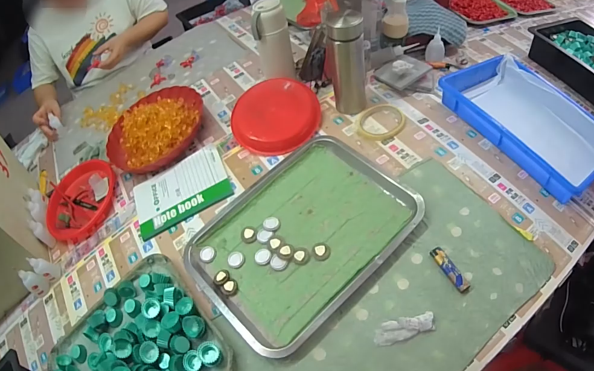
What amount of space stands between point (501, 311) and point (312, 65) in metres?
0.618

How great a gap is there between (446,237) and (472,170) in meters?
0.158

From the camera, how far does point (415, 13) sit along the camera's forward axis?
859mm

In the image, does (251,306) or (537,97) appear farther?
(537,97)

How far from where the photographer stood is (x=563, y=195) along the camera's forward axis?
1.760ft

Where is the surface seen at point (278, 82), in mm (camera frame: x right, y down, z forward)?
(-45, -216, 771)

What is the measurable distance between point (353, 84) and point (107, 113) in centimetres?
67.9

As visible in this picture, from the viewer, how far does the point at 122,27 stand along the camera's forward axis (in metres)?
1.098

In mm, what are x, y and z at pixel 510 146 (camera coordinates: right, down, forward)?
(394, -82, 613)

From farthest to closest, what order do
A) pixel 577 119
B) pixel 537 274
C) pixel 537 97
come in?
pixel 537 97
pixel 577 119
pixel 537 274

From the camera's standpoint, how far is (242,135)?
74.8cm

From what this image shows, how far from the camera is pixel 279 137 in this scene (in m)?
0.727

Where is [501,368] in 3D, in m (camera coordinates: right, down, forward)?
(0.650, 0.609, 0.983)

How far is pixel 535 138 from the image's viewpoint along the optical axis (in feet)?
2.199

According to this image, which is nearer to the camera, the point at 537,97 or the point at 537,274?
the point at 537,274

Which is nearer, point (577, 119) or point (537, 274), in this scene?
point (537, 274)

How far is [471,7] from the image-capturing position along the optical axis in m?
1.026

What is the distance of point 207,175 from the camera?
0.720 m

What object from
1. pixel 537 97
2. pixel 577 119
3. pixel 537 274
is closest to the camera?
pixel 537 274

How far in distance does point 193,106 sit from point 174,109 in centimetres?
7.2

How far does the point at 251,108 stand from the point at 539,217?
1.932 ft

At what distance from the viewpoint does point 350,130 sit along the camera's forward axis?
73.2cm

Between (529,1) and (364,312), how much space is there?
130.9cm
